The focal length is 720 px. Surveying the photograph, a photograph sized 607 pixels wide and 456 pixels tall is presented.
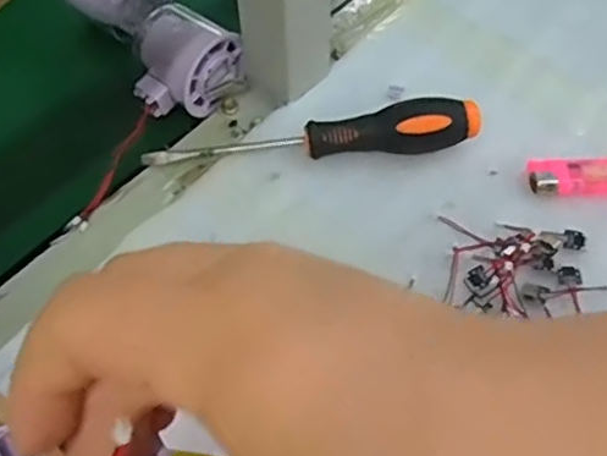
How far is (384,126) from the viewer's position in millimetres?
419

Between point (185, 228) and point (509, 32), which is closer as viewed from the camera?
point (185, 228)

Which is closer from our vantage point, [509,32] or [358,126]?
[358,126]

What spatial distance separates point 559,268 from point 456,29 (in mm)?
196

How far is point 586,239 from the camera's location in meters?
0.40

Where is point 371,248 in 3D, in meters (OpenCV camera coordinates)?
(0.039, 0.012, 0.405)

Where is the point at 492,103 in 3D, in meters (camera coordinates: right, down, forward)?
(0.122, -0.080, 0.454)

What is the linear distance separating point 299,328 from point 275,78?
32.2 centimetres

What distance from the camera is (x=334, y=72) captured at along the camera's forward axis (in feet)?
1.57

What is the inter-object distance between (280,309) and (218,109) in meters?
0.33

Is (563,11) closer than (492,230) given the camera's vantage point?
No

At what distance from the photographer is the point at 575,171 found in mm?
417

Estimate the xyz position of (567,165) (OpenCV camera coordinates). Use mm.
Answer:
(156, -37, 418)

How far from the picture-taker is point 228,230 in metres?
0.41

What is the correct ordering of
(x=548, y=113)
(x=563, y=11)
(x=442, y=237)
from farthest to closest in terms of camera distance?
(x=563, y=11)
(x=548, y=113)
(x=442, y=237)

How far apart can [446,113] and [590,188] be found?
9.6 centimetres

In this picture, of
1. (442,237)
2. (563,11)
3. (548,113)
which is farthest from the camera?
(563,11)

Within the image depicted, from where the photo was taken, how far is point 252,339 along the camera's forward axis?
0.494ft

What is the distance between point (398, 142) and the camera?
419 millimetres

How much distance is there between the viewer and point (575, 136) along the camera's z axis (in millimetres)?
442

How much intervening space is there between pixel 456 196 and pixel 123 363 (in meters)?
0.30

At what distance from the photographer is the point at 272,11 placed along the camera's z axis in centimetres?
40.3

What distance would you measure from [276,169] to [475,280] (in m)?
0.13
